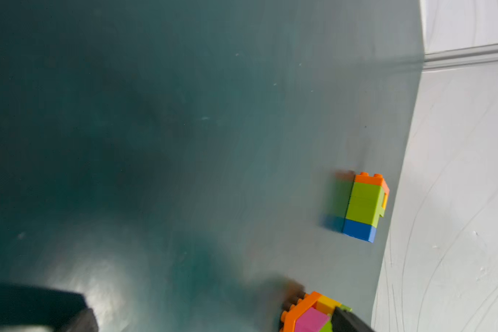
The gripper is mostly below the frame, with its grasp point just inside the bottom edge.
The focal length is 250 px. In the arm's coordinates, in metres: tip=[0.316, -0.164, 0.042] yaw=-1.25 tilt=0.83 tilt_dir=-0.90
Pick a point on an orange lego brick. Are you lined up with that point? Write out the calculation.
Orange lego brick: at (290, 316)
Spot straight below the gripper: (168, 289)
Offset right in the picture ~ 0.116 m
Offset up in the picture ~ -0.078 m
Picture right, in the arm's axes = (cos(yaw), sin(yaw)) = (cos(-1.25), sin(-1.25)) = (0.315, -0.949)
Picture up, in the arm's axes = (-sin(yaw), cos(yaw)) = (0.949, 0.315)
Move = offset right * picture right + offset up * picture up = 0.116 * (0.315, -0.949) + (-0.078) * (0.949, 0.315) = (-0.037, -0.135) m
New position = tip + move = (0.316, -0.164) + (-0.037, -0.135) = (0.279, -0.299) m
Length of the move = sqrt((-0.037)**2 + (-0.135)**2) = 0.140 m
Lined up (within 0.02 m)? 0.140 >= 0.02, so no
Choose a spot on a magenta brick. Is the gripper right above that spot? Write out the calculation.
Magenta brick: at (312, 321)
Spot straight below the gripper: (168, 289)
Offset right in the picture ~ 0.127 m
Offset up in the picture ~ -0.079 m
Picture right, in the arm's axes = (cos(yaw), sin(yaw)) = (cos(-1.25), sin(-1.25)) = (0.315, -0.949)
Picture up, in the arm's axes = (-sin(yaw), cos(yaw)) = (0.949, 0.315)
Move = offset right * picture right + offset up * picture up = 0.127 * (0.315, -0.949) + (-0.079) * (0.949, 0.315) = (-0.035, -0.145) m
New position = tip + move = (0.316, -0.164) + (-0.035, -0.145) = (0.281, -0.309) m
Length of the move = sqrt((-0.035)**2 + (-0.145)**2) = 0.149 m
Lined up (within 0.02 m)? 0.149 >= 0.02, so no
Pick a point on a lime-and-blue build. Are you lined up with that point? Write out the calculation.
Lime-and-blue build: at (368, 194)
Spot straight below the gripper: (168, 289)
Offset right in the picture ~ 0.284 m
Offset up in the picture ~ -0.004 m
Picture right, in the arm's axes = (cos(yaw), sin(yaw)) = (cos(-1.25), sin(-1.25)) = (0.315, -0.949)
Picture up, in the arm's axes = (-sin(yaw), cos(yaw)) = (0.949, 0.315)
Move = offset right * picture right + offset up * picture up = 0.284 * (0.315, -0.949) + (-0.004) * (0.949, 0.315) = (0.086, -0.271) m
New position = tip + move = (0.316, -0.164) + (0.086, -0.271) = (0.402, -0.435) m
Length of the move = sqrt(0.086**2 + (-0.271)**2) = 0.284 m
Lined up (within 0.02 m)? 0.284 >= 0.02, so no
